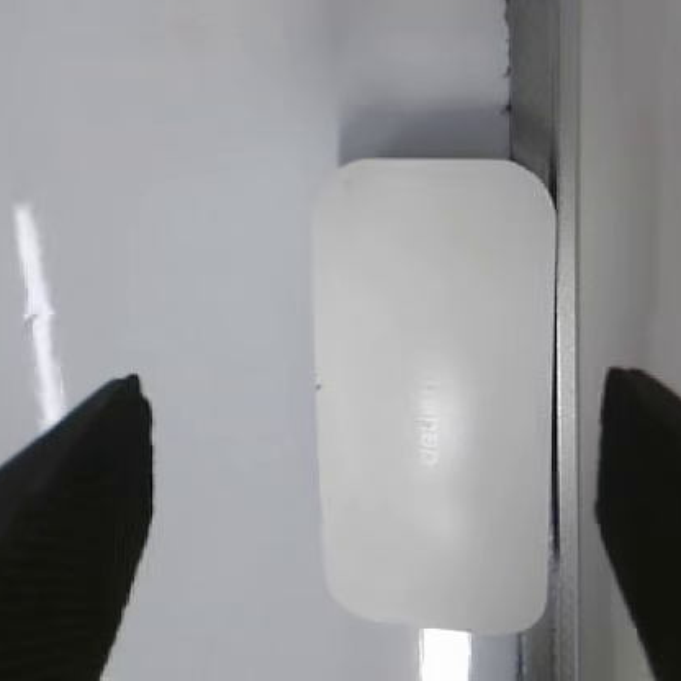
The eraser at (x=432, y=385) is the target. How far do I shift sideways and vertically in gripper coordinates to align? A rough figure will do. 2 cm right / 5 cm down
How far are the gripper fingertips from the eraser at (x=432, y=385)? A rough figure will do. 10 cm
